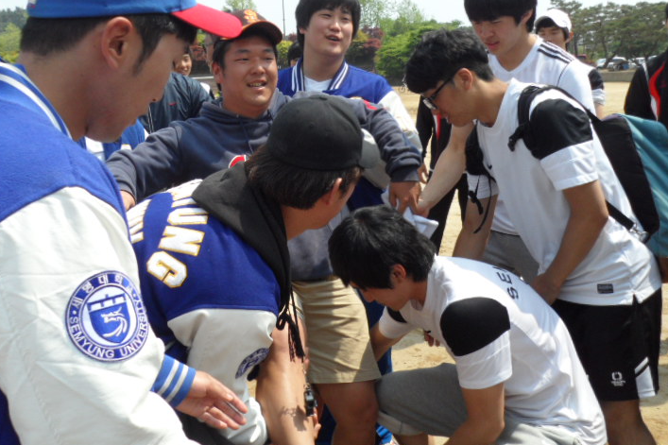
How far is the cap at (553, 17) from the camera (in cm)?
385.0
